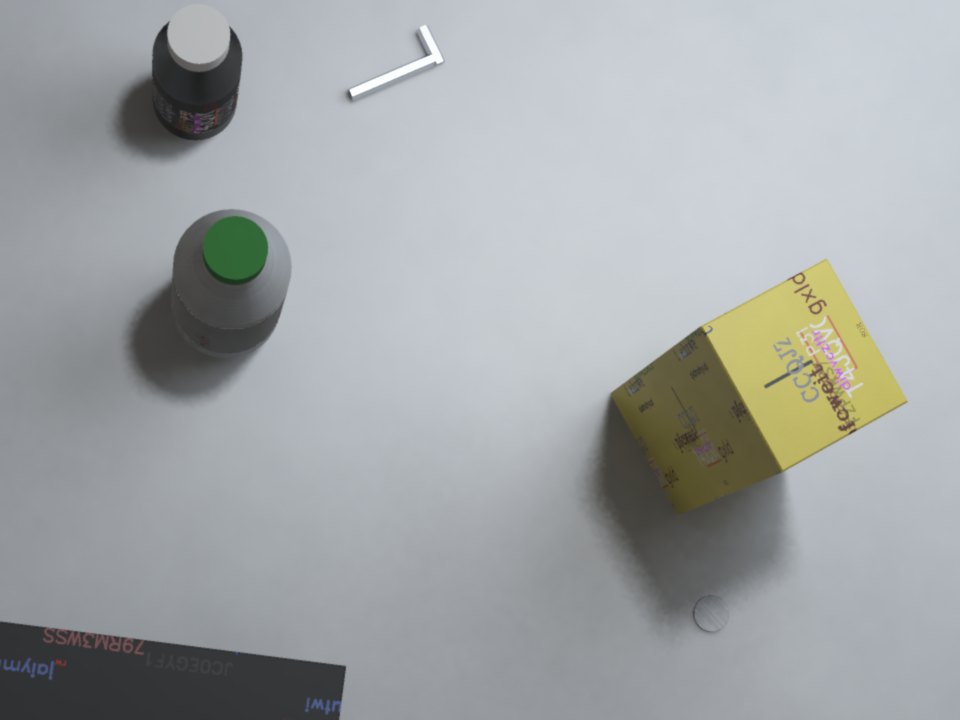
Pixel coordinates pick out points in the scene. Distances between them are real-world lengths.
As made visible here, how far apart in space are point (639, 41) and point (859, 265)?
0.173m

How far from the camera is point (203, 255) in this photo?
3.292 feet

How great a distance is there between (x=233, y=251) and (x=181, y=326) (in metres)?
0.117

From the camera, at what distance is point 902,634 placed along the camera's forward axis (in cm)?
116.1

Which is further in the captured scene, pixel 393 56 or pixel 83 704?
pixel 393 56

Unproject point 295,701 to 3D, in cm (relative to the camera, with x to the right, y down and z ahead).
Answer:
(-7.7, 14.3, 91.0)

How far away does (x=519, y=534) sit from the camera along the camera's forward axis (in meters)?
1.139

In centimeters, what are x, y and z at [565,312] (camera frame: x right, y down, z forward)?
(4.6, -2.5, 116.3)

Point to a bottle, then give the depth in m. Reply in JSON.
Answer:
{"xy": [229, 282], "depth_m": 1.007}

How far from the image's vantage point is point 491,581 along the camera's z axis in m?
1.133

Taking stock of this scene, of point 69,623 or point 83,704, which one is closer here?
point 83,704

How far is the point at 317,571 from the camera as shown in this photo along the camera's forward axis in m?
1.121

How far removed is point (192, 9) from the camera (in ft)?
3.429

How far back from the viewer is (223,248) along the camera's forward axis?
3.286 ft

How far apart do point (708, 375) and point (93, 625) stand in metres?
0.344

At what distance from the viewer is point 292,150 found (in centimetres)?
115.6

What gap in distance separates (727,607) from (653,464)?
3.35 inches

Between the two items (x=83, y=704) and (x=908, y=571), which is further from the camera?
(x=908, y=571)
